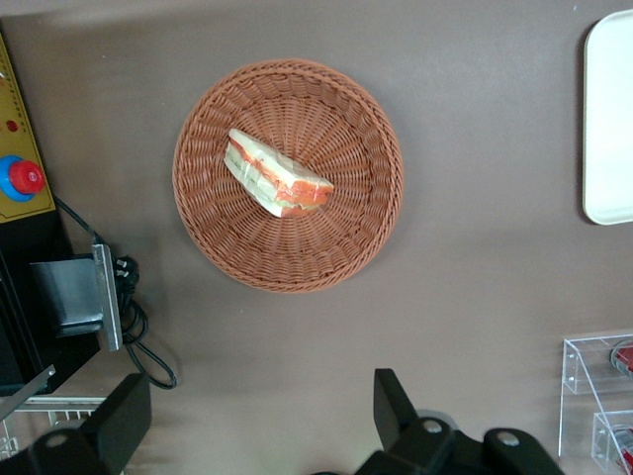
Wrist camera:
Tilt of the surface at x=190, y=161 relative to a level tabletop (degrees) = 61
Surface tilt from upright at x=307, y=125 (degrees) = 87
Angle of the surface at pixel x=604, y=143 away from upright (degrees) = 89
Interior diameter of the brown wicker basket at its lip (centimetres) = 27.6
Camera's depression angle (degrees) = 75
